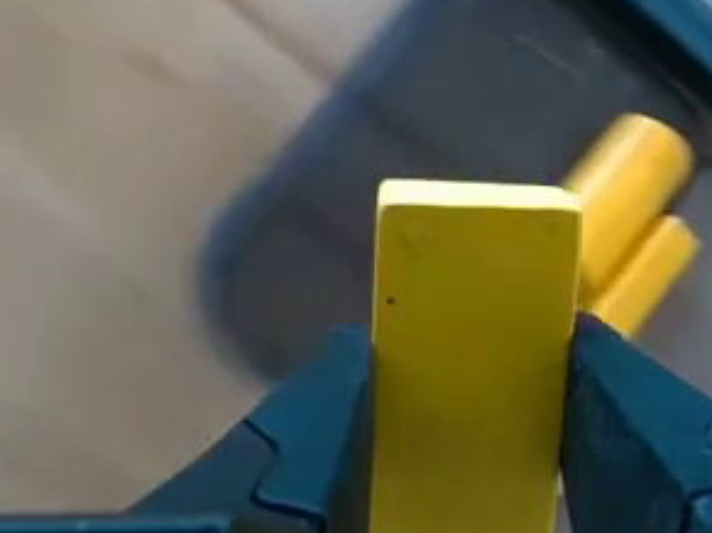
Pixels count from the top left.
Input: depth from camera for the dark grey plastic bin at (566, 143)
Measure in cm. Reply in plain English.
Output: That's 28.4 cm.
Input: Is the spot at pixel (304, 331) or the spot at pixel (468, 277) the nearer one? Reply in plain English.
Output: It looks like the spot at pixel (468, 277) is nearer.
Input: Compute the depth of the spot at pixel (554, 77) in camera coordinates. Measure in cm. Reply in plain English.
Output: 28.5 cm, roughly.
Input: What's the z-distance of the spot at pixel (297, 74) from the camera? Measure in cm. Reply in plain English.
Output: Looks like 26.5 cm.
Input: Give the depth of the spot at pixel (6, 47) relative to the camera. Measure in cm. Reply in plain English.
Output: Somewhere near 24.3 cm.
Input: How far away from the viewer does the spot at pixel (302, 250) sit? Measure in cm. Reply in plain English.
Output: The camera is 25.9 cm from the spot at pixel (302, 250).
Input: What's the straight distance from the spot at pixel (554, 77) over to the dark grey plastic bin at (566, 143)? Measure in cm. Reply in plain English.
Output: roughly 2.5 cm
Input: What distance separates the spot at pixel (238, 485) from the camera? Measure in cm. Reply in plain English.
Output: I'd estimate 6.4 cm.
